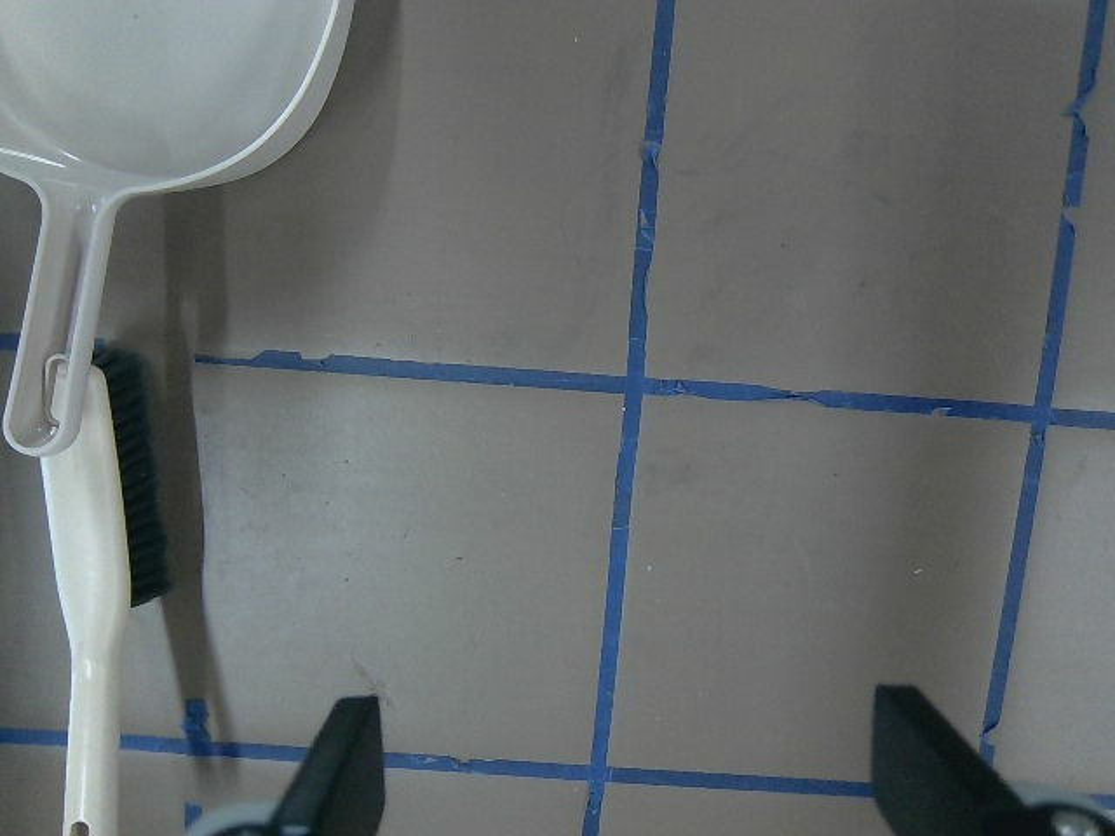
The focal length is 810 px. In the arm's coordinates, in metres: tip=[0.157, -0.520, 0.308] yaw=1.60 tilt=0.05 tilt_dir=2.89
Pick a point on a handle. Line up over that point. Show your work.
Handle: at (75, 235)
Going straight down, the gripper lands at: (576, 484)
Error right in the picture ≈ -0.235 m
Error up in the picture ≈ 0.137 m
Picture right, in the arm's axes = (cos(yaw), sin(yaw)) = (cos(1.60), sin(1.60)) = (-0.029, 1.000)
Picture up, in the arm's axes = (-sin(yaw), cos(yaw)) = (-1.000, -0.029)
Move = error right × picture right + error up × picture up = -0.235 × (-0.029, 1.000) + 0.137 × (-1.000, -0.029) = (-0.130, -0.239) m
Target = tip + move = (0.157, -0.520) + (-0.130, -0.239) = (0.027, -0.759) m
Distance to move = √((-0.130)² + (-0.239)²) = 0.272 m
Lined up to begin with (within 0.02 m)? 0.272 ≥ 0.02, so no
